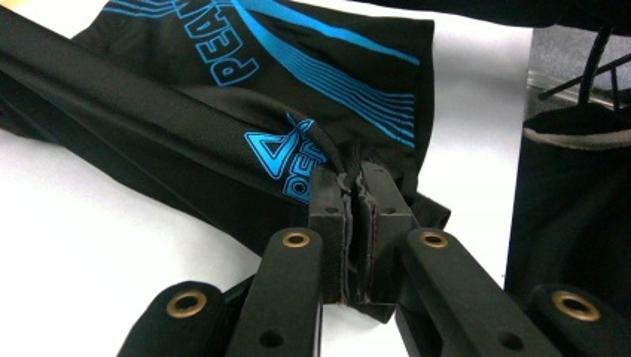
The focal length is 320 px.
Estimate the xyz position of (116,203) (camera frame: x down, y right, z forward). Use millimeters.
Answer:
(17, -138, 223)

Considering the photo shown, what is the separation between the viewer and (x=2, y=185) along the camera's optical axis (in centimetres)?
23.1

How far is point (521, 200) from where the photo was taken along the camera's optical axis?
27.5cm

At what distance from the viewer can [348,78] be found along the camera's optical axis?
0.890ft

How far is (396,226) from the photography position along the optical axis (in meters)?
0.08

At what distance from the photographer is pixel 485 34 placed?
320 millimetres

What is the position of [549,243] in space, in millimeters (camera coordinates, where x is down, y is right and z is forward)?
(49, 180, 246)

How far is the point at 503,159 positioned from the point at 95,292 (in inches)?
11.52

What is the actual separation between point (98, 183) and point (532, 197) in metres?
0.34

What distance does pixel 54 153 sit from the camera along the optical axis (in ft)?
0.80

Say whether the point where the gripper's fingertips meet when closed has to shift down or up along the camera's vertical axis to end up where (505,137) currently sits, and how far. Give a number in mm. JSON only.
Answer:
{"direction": "up", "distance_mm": 40}

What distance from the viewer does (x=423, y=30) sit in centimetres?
30.5

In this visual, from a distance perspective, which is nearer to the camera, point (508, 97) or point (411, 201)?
point (411, 201)

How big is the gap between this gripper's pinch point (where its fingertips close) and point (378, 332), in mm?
110

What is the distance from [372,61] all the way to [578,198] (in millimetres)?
205

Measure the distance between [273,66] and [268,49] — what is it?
2.3 cm

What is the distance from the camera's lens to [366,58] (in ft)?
0.97

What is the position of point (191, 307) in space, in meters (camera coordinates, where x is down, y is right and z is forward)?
(0.024, -0.023, 0.060)

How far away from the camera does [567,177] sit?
0.28 metres

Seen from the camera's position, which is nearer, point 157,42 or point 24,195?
point 24,195

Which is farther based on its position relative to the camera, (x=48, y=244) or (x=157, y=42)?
(x=157, y=42)

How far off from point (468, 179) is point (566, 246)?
0.09m

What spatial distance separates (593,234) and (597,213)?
0.063ft

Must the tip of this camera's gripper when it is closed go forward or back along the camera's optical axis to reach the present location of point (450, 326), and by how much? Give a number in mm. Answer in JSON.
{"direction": "back", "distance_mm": 61}

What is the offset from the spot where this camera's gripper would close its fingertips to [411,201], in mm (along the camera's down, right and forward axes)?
(8, 54, 101)
